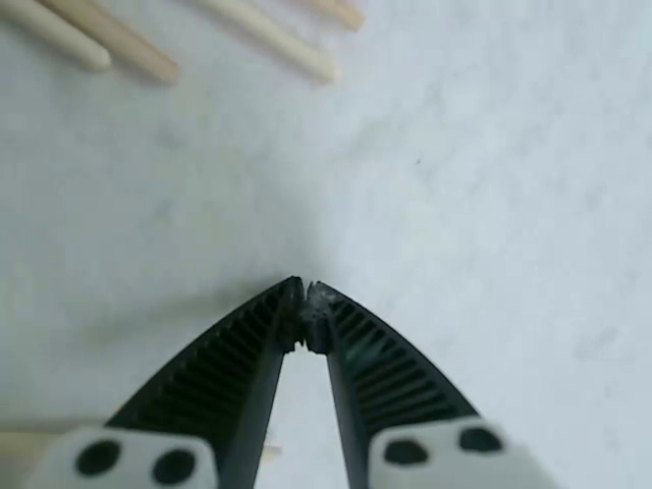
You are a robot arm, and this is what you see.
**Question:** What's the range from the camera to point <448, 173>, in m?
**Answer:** Somewhere near 0.152 metres.

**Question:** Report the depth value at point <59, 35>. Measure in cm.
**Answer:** Approximately 11.3 centimetres.

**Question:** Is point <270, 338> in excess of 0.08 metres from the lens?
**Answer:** Yep

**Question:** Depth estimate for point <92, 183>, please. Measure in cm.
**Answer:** I'd estimate 12.4 centimetres.

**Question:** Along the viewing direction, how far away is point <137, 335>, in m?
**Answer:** It's roughly 0.135 metres from the lens.

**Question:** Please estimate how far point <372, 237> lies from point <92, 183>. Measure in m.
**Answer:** It's about 0.082 metres.

